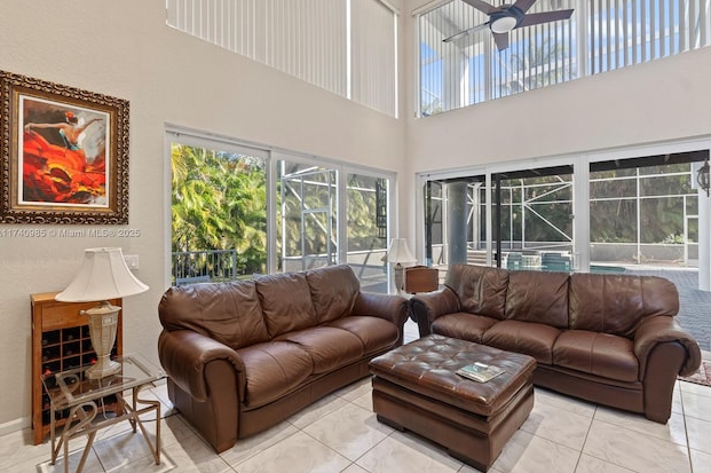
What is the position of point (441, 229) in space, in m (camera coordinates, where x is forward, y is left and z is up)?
(5.54, -1.38, 0.11)

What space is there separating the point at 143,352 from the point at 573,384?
3489mm

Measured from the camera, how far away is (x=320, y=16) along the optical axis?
4408 millimetres

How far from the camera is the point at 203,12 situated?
11.0ft

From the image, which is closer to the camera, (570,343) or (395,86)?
(570,343)

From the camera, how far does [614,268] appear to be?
13.1 feet

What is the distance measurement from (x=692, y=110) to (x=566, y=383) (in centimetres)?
300

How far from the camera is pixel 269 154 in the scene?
3916mm

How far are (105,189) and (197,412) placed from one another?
72.9 inches

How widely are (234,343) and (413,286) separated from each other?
2261 mm

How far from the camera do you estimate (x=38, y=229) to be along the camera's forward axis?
2.48 meters

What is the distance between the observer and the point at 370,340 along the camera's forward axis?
10.0 ft

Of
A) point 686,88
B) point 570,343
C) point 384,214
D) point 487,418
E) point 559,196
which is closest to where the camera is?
point 487,418

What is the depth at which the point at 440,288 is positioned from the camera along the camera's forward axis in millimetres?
4625

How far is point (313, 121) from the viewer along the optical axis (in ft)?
14.1

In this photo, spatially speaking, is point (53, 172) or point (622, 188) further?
point (622, 188)

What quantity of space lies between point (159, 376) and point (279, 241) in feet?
6.82

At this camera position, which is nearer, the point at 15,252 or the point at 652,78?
the point at 15,252

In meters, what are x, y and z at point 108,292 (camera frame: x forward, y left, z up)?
(2.05, 1.44, -0.33)

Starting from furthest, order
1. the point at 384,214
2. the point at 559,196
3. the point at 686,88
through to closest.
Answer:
1. the point at 384,214
2. the point at 559,196
3. the point at 686,88

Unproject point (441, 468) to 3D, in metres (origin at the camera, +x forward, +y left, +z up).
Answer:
(1.98, -0.49, -1.32)

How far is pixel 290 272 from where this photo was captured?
12.3 ft

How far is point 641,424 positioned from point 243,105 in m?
4.26
